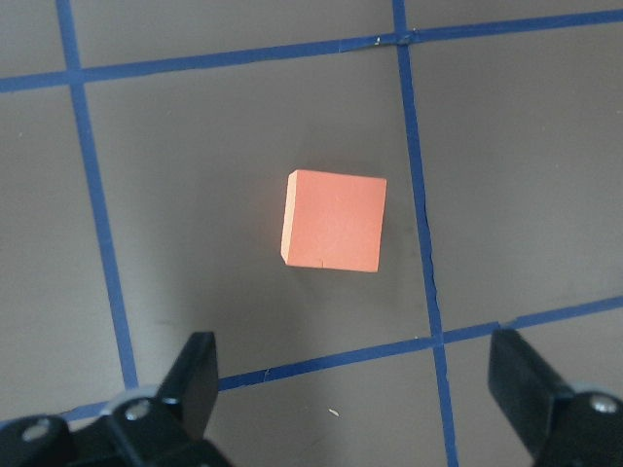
Operator: Robot, how far forward along the gripper's pointing direction is the orange block from your fingertips? Use inches.
Robot: 5.5 inches
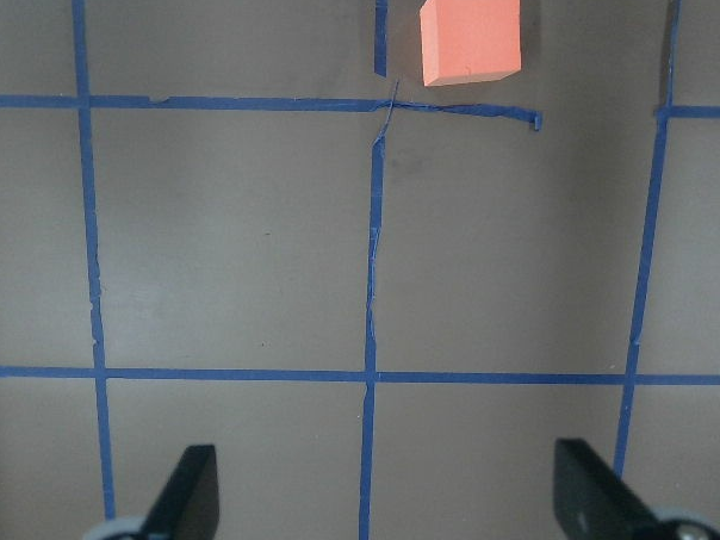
Operator: Robot, how far forward along the gripper's pointing direction is the orange block from your fingertips? Use inches.
Robot: 9.9 inches
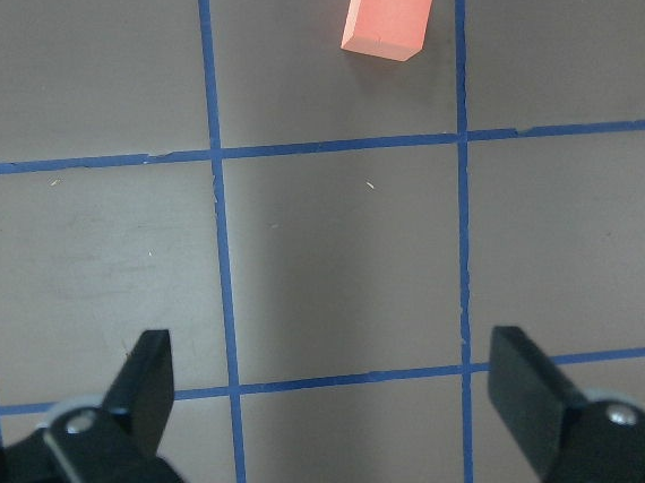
Operator: Robot, how far forward along the gripper's pointing direction is the orange block from your fingertips? Use inches.
Robot: 12.4 inches
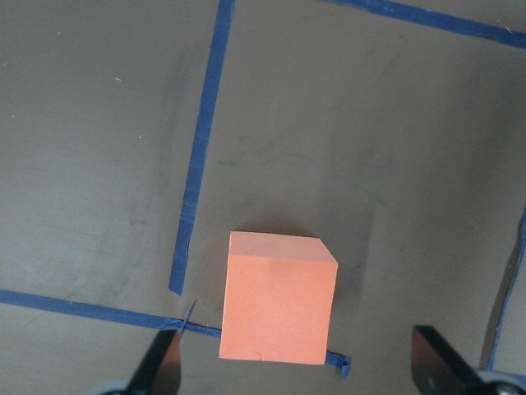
Operator: Robot, how far forward along the gripper's pointing direction is the orange block from your fingertips? Use inches.
Robot: 2.0 inches
